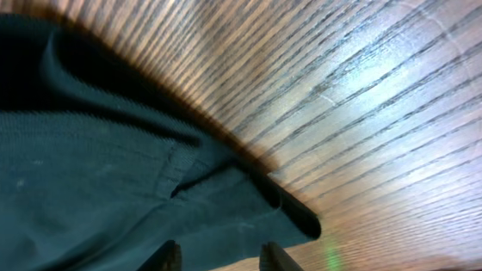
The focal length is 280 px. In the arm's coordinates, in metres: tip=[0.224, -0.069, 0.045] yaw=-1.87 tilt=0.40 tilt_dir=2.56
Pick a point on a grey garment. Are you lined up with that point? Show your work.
Grey garment: pixel (100, 179)
Going straight down, the gripper lands at: (232, 152)
Offset right in the picture ≈ -0.066 m
Offset up in the picture ≈ -0.019 m
Picture right, in the arm's axes = (cos(yaw), sin(yaw)) = (cos(-1.87), sin(-1.87)) = (-0.295, -0.956)
Picture up, in the arm's axes = (-sin(yaw), cos(yaw)) = (0.956, -0.295)
Move = offset right × picture right + offset up × picture up = -0.066 × (-0.295, -0.956) + (-0.019) × (0.956, -0.295) = (0.001, 0.069) m
Target = tip + move = (0.224, -0.069) + (0.001, 0.069) = (0.225, 0.000) m
Distance to move = √(0.001² + 0.069²) = 0.069 m
Lined up (within 0.02 m)? 0.069 ≥ 0.02, so no
